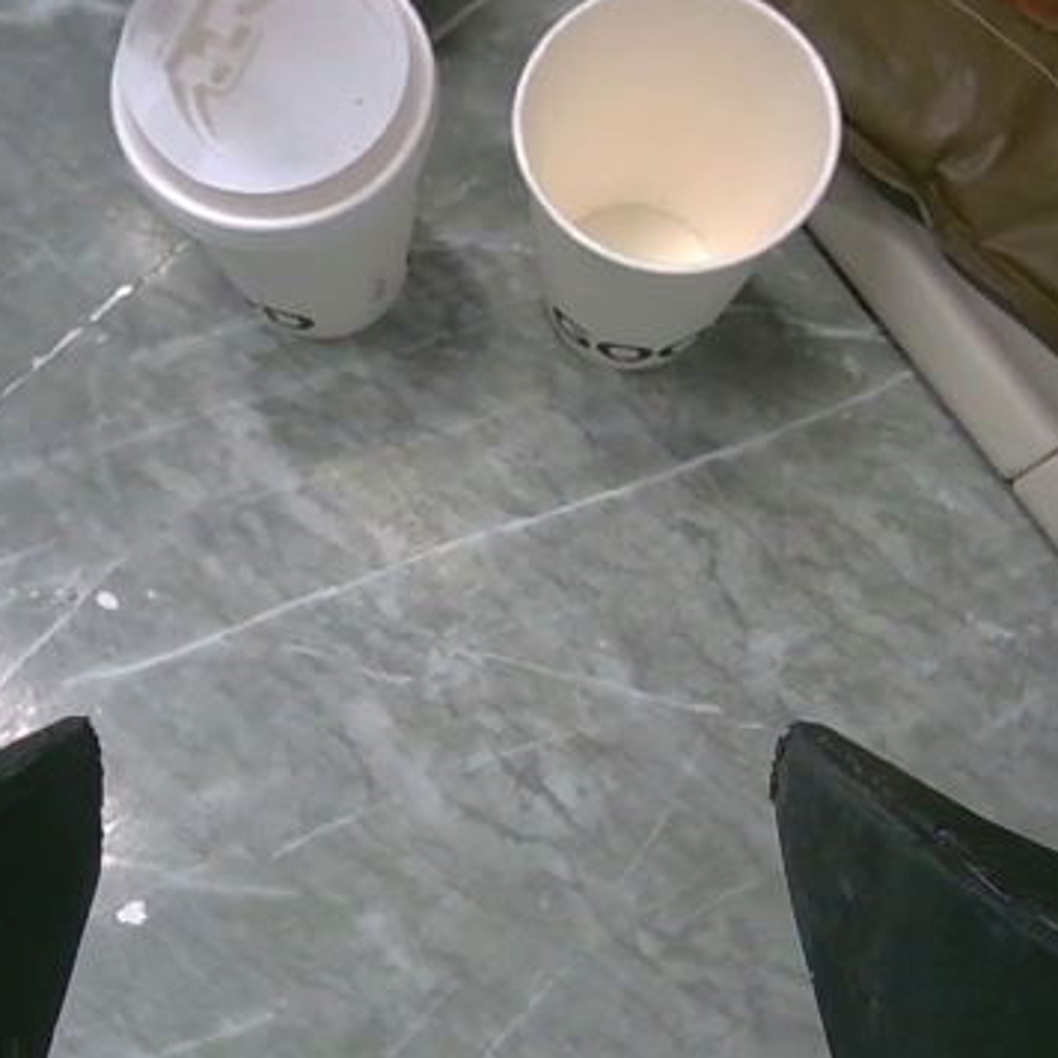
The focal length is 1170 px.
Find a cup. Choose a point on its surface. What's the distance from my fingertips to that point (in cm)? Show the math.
Where the fingertips would meet: at (438, 748), depth ≈ 14.9 cm
Cup: at (274, 75), depth ≈ 31.3 cm
Ahead = object depth − fingertip depth = 31.3 − 14.9 = 16.4 cm
Right of the fingertips ≈ -5.0 cm
Down from the fingertips ≈ -16.0 cm
Distance = √(ahead² + right² + down²) = √(16.4² + (-5.0)² + (-16.0)²) = 23.5 cm
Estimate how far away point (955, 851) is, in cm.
9.9
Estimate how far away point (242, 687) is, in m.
0.402
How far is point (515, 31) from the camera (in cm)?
44.3
